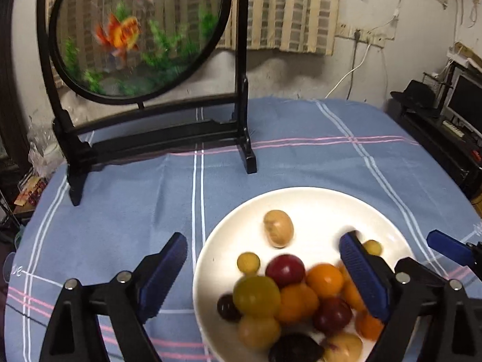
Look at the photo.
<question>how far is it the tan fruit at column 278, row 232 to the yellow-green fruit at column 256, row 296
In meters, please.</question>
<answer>0.087m or so.</answer>
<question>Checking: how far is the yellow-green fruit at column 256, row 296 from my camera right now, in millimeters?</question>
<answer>Approximately 141mm.</answer>
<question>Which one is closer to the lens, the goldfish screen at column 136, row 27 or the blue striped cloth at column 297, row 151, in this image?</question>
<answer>Closer: the goldfish screen</answer>
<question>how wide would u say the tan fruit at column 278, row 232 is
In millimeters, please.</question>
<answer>Looks like 32mm.</answer>
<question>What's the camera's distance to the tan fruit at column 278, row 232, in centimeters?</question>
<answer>I'd say 21.8cm.</answer>
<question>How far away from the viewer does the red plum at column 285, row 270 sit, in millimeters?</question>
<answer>It's about 184mm away.</answer>
